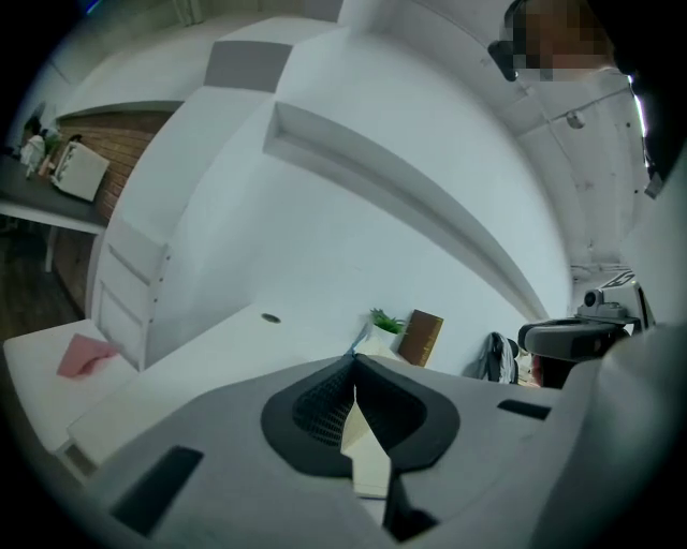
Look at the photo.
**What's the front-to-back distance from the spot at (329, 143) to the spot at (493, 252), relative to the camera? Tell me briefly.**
Estimated 20.9 cm.

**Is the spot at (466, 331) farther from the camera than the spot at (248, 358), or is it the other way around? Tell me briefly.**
I think the spot at (466, 331).

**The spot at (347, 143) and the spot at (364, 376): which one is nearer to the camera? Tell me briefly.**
The closer one is the spot at (364, 376).

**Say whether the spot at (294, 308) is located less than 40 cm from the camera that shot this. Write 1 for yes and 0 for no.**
0

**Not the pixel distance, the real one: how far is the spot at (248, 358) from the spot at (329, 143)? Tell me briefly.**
I get 81.1 cm.

